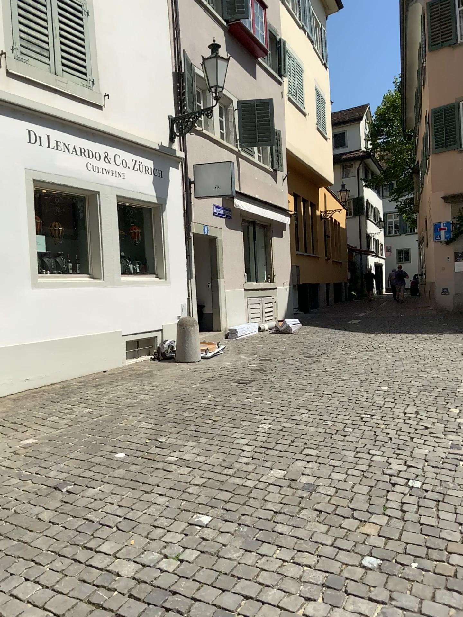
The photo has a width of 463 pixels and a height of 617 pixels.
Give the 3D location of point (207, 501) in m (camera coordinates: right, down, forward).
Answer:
(-0.15, 1.19, 3.13)

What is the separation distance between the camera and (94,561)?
2.52m

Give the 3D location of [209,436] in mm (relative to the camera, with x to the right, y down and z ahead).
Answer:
(-196, 1122, 4449)

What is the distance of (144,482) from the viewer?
3.45m

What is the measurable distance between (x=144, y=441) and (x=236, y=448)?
82 centimetres

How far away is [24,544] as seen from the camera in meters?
2.71

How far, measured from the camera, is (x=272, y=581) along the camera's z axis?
2.35 meters

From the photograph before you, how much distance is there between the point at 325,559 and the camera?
98.5 inches

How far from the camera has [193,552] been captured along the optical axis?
2.58 m

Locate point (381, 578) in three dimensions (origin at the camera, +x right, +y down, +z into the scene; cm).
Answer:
(68, 125, 236)

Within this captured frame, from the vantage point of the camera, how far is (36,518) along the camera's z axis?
9.80ft

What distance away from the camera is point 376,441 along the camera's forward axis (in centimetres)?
413

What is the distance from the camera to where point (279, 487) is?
131 inches

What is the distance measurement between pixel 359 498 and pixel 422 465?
77cm
